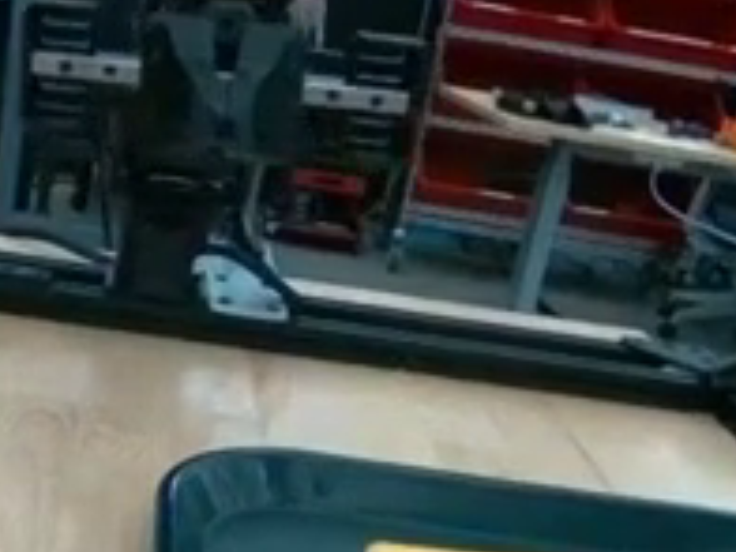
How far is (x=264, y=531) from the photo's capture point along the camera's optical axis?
496 mm

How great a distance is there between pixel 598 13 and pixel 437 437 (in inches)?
128.88

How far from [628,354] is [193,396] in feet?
1.055

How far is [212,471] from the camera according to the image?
50.3 cm

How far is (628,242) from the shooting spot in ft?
12.756

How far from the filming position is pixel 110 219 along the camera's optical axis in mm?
729

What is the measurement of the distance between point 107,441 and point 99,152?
219 mm

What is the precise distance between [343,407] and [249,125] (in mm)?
177

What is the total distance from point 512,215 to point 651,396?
119.56 inches

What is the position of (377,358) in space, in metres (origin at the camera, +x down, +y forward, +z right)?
(0.051, 0.746, 0.003)

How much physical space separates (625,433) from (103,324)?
0.308 meters

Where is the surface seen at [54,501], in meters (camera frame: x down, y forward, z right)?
(0.092, 0.483, -0.129)

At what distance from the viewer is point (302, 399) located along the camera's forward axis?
0.664 meters

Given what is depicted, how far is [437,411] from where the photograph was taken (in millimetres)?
689

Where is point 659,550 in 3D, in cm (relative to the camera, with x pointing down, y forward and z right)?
(12.3, 55.6, 12.7)

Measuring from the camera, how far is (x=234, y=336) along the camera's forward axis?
2.383ft

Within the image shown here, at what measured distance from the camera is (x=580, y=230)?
3877mm

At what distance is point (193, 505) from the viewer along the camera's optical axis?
0.485 meters
